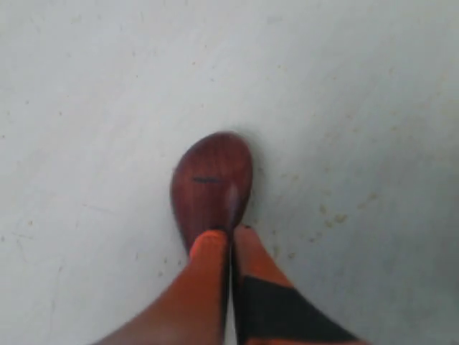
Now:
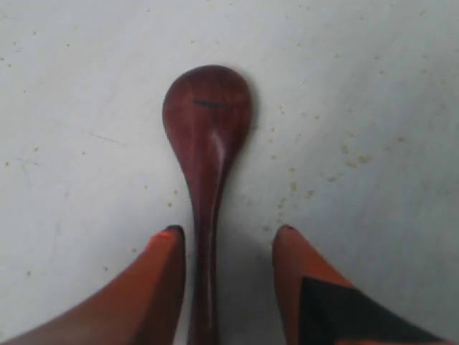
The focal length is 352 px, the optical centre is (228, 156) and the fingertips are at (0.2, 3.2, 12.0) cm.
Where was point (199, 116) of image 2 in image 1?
[197, 192]
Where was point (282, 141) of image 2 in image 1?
[266, 204]
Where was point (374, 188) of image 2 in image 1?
[351, 247]
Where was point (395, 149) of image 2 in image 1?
[368, 207]
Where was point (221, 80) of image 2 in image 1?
[218, 153]
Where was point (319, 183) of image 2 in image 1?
[300, 244]
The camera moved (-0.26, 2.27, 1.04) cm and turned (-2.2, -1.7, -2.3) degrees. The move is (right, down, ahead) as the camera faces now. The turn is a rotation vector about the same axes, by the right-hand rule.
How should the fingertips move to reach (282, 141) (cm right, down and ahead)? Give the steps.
Match in image 1: (266, 204)
Lens distortion: small
Without the rotation = (266, 204) rotated by (2.2, 1.7, 2.3) degrees = (275, 192)
Parallax in y = 192 − 141 = 51 px
Pixels from centre = 192 − 156 = 36 px
Depth = (focal length × move down − pixels from centre × move ahead) ÷ parallax = (352 × 2.27 − 36 × 1.04) ÷ 51 = (799.04 − 37.44) ÷ 51 = 761.6 ÷ 51 = 14.9 cm
Right of the camera = (x − centre x) × depth ÷ focal length = (282 − 228) × 14.9 ÷ 352 = 2.3 cm
Down from the camera = (y − centre y) × depth ÷ focal length = (141 − 156) × 14.9 ÷ 352 = -0.6 cm
From the fingertips = (right, down, depth) − fingertips = (2.3, -0.6, 14.9) − (0.2, 3.2, 12.0) = (2.1, -3.8, 2.9) cm
Between the fingers? no
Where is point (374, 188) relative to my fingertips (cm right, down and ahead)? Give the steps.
Match in image 1: (351, 247)
Lens distortion: small
Without the rotation = (351, 247) rotated by (2.2, 1.7, 2.3) degrees = (358, 239)
Parallax in y = 239 − 188 = 51 px
Pixels from centre = 239 − 156 = 83 px
Depth = (focal length × move down − pixels from centre × move ahead) ÷ parallax = (352 × 2.27 − 83 × 1.04) ÷ 51 = (799.04 − 86.32) ÷ 51 = 712.72 ÷ 51 = 14.0 cm
Right of the camera = (x − centre x) × depth ÷ focal length = (374 − 228) × 14.0 ÷ 352 = 5.8 cm
Down from the camera = (y − centre y) × depth ÷ focal length = (188 − 156) × 14.0 ÷ 352 = 1.3 cm
From the fingertips = (right, down, depth) − fingertips = (5.8, 1.3, 14.0) − (0.2, 3.2, 12.0) = (5.6, -1.9, 2.0) cm
Between the fingers? no
